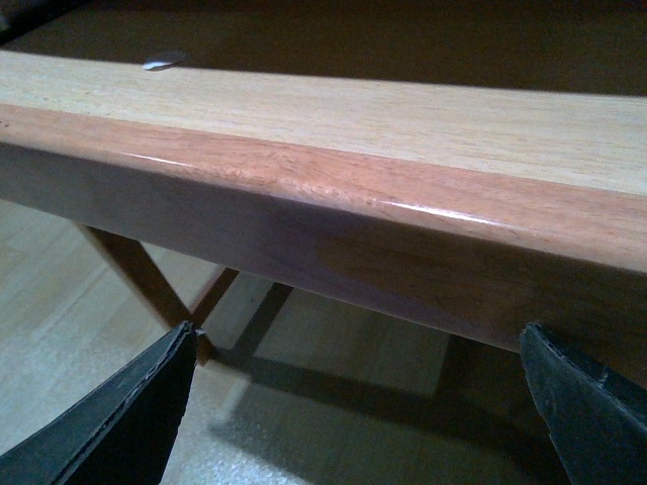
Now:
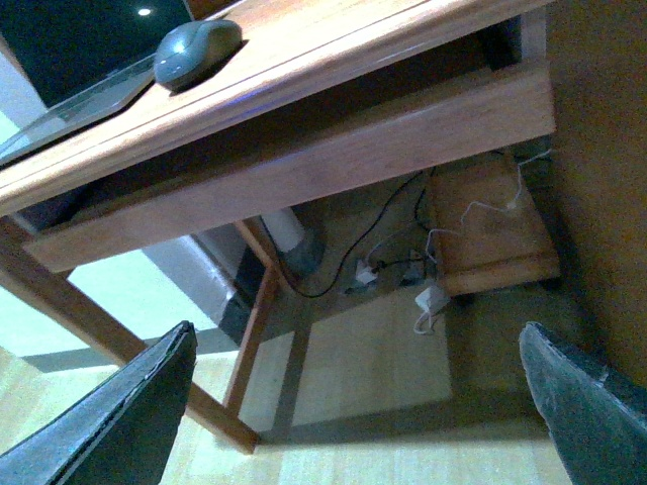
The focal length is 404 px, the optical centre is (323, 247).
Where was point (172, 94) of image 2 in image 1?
out of view
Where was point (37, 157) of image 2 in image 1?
out of view
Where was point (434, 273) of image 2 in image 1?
hidden
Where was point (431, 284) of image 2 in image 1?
hidden
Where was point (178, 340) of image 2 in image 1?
on the gripper
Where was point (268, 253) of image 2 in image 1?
hidden
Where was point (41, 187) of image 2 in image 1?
out of view
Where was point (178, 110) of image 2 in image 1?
out of view
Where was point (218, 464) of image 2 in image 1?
hidden
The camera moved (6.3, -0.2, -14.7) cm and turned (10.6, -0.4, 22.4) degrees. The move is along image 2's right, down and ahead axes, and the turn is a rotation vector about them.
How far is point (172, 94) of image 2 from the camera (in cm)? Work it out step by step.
Same point in image 1: out of view, so can't triangulate
Depth: about 33.1 cm
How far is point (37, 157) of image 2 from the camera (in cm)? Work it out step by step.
Same point in image 1: out of view, so can't triangulate
Depth: about 38.6 cm
